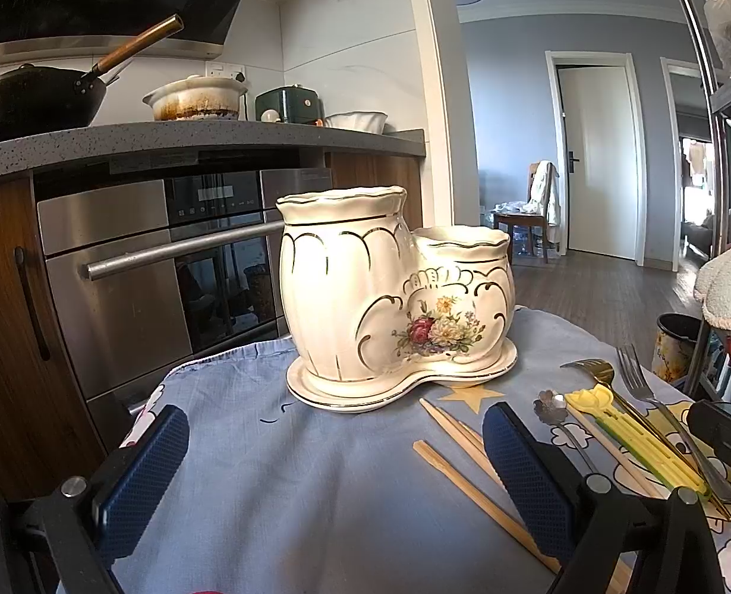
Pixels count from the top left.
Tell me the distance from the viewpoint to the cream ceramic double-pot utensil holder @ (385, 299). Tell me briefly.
Its depth is about 21.7cm.

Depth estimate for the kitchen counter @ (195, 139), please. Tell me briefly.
I'd say 47.3cm.

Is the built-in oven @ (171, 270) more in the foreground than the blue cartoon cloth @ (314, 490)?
No.

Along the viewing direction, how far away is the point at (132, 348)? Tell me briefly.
I'd say 45.7cm.

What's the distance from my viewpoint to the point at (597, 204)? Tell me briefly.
Its depth is about 305.1cm.

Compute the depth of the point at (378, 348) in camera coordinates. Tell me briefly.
It's about 22.7cm away.

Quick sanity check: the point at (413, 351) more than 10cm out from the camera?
Yes.

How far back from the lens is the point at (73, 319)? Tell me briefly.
I'd estimate 37.6cm.

